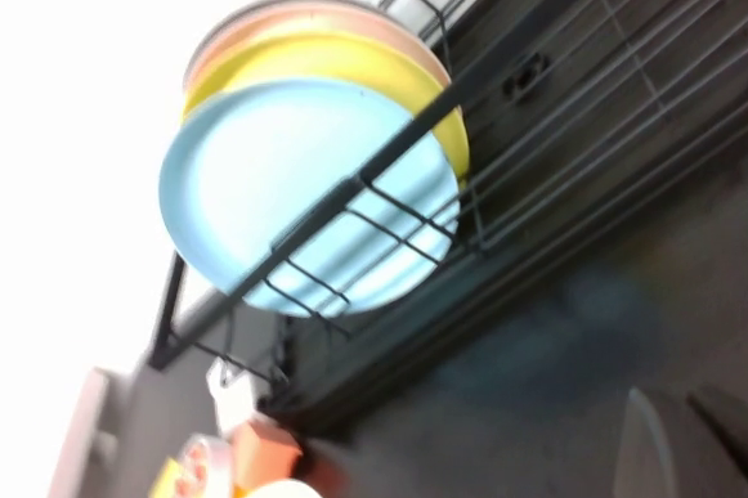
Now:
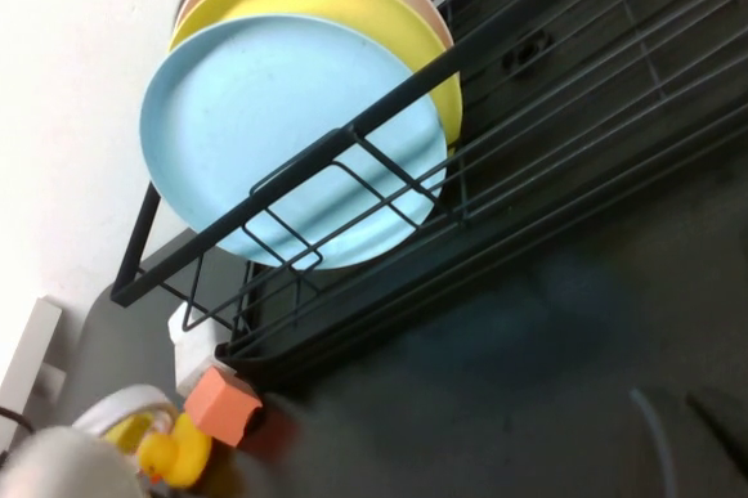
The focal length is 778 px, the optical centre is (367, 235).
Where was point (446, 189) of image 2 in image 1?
[461, 222]
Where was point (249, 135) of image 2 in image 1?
[263, 193]
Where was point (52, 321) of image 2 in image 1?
[100, 391]
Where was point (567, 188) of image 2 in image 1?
[579, 207]
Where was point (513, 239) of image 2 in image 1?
[532, 264]
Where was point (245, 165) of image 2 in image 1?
[263, 222]
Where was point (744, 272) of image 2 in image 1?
out of view
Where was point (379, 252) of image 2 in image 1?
[403, 291]
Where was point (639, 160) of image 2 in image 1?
[646, 171]
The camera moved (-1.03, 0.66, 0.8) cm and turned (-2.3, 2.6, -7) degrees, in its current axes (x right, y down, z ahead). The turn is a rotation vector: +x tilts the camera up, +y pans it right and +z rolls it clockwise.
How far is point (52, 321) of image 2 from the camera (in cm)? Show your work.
In image 1: (100, 391)
Lens distortion: small
Corrected for the turn = (100, 391) rotated by (2.3, -2.6, 7) degrees = (46, 325)
Shift in x = 46 - 52 = -6 px, too small to triangulate
Depth by eye: about 98.1 cm
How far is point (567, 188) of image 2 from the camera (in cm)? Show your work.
In image 1: (579, 207)
Lens distortion: small
Corrected for the turn = (579, 207) rotated by (2.3, -2.6, 7) degrees = (546, 200)
Shift in x = 546 - 567 = -21 px
Pixels from centre = 546 - 367 = 179 px
Depth = (focal length * move right - pixels from centre * move ahead) / shift = (778 * (-1.03) - 179 * 0.8) / (-21) = (-801.34 - 143.2) / (-21) = -944.54 / (-21) = 45.0 cm
